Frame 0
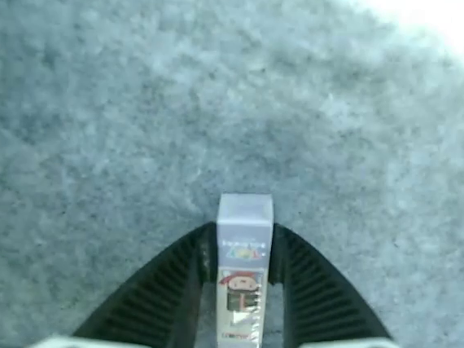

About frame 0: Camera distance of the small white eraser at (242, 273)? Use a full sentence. The range from the camera to the small white eraser at (242, 273) is 11.6cm.
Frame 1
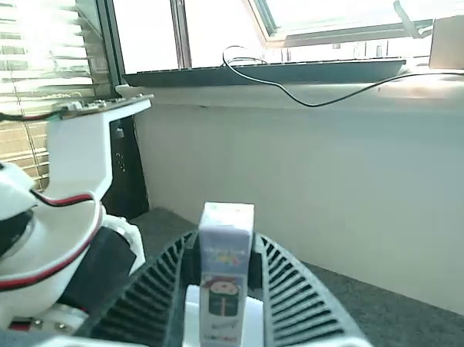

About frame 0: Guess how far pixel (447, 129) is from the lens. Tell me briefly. The estimated depth of pixel (447, 129) from the camera is 10.1cm.
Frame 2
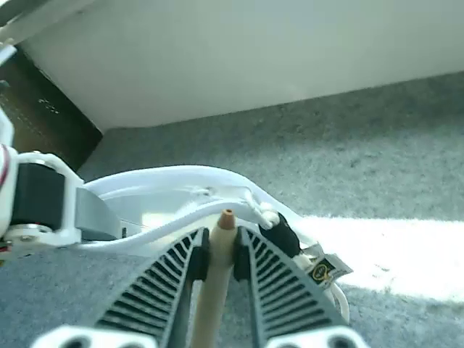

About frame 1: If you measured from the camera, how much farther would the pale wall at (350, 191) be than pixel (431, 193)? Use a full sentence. The front-to-back separation from pixel (431, 193) back to the pale wall at (350, 191) is 6.5cm.
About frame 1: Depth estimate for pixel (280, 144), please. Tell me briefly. Pixel (280, 144) is at a depth of 48.9cm.
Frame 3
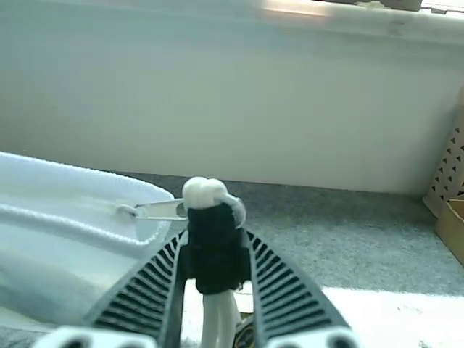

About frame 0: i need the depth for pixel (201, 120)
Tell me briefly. The estimated depth of pixel (201, 120) from the camera is 10.6cm.
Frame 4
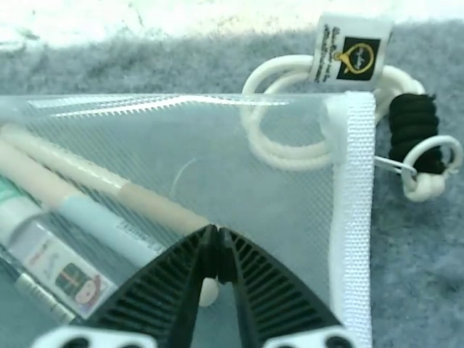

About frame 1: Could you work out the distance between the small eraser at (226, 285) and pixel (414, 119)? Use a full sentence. Measured point to point, the small eraser at (226, 285) and pixel (414, 119) are 32.4cm apart.
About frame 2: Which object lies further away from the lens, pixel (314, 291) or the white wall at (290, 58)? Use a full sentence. Given pixel (314, 291) and the white wall at (290, 58), the farther one from the lens is the white wall at (290, 58).
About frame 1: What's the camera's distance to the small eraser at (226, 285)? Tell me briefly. The depth at the small eraser at (226, 285) is 11.9cm.
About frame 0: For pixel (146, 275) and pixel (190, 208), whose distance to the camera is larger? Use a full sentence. Of the two, pixel (146, 275) and pixel (190, 208), the farther is pixel (190, 208).
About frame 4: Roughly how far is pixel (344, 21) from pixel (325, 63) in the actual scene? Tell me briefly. The real-world distance between pixel (344, 21) and pixel (325, 63) is approximately 2.0cm.
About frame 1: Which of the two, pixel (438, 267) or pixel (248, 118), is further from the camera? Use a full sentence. Of pixel (438, 267) and pixel (248, 118), the one farther from the camera is pixel (248, 118).
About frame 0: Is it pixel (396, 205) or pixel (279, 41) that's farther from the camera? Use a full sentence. Between pixel (396, 205) and pixel (279, 41), the one lying at greater depth is pixel (396, 205).
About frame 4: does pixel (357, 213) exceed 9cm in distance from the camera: yes
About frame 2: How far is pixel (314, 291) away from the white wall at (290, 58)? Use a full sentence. In the real scene, pixel (314, 291) and the white wall at (290, 58) are separated by 42.0cm, point to point.
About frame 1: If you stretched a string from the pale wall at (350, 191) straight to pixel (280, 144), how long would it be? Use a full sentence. The segment joining the pale wall at (350, 191) and pixel (280, 144) has a length of 11.7cm.
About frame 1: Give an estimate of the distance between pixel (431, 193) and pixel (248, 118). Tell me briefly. Going straight from pixel (431, 193) to pixel (248, 118) covers 26.1cm.
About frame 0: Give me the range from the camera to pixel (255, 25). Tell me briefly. Pixel (255, 25) sits 9.3cm from the camera.
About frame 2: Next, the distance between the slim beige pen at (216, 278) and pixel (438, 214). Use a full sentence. The real-world distance between the slim beige pen at (216, 278) and pixel (438, 214) is approximately 25.8cm.
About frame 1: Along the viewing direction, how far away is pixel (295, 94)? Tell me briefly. Pixel (295, 94) lies at roughly 41.3cm from the camera.
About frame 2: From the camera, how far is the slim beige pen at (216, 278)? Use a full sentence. Along the camera's viewing axis, the slim beige pen at (216, 278) is 12.7cm out.
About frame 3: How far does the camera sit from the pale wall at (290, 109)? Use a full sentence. Along the camera's viewing axis, the pale wall at (290, 109) is 47.2cm out.
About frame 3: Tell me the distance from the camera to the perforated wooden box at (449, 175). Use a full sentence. The perforated wooden box at (449, 175) is at a depth of 50.7cm.
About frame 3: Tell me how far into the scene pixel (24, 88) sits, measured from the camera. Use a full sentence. Seen from the camera, pixel (24, 88) lies at a depth of 44.5cm.
